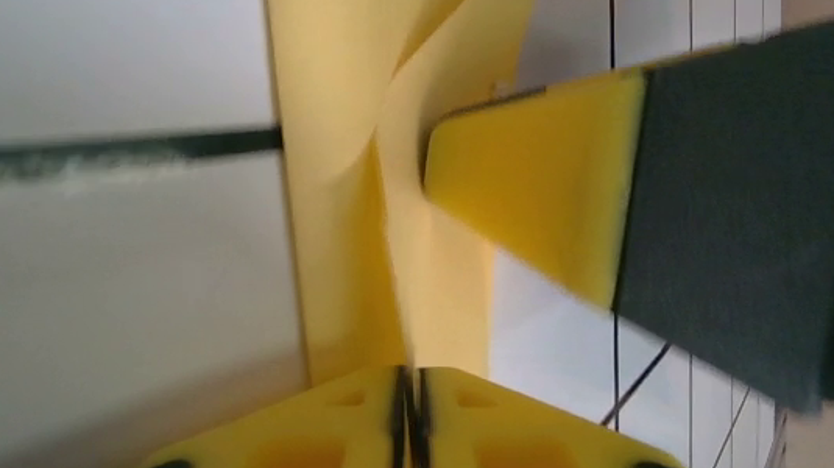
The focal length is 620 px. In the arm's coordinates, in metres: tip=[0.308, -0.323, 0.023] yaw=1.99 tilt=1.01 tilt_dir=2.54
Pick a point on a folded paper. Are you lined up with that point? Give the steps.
Folded paper: at (360, 184)
Going straight down, the gripper lands at: (350, 378)
Offset right in the picture ≈ 0.002 m
Offset up in the picture ≈ 0.032 m
Picture right, in the arm's axes = (cos(yaw), sin(yaw)) = (cos(1.99), sin(1.99)) = (-0.407, 0.913)
Picture up, in the arm's axes = (-sin(yaw), cos(yaw)) = (-0.913, -0.407)
Move = offset right · picture right + offset up · picture up = 0.002 · (-0.407, 0.913) + 0.032 · (-0.913, -0.407) = (-0.030, -0.011) m
Target = tip + move = (0.308, -0.323) + (-0.030, -0.011) = (0.278, -0.334) m
Distance to move = √((-0.030)² + (-0.011)²) = 0.032 m
Lined up (within 0.02 m)? 0.032 ≥ 0.02, so no
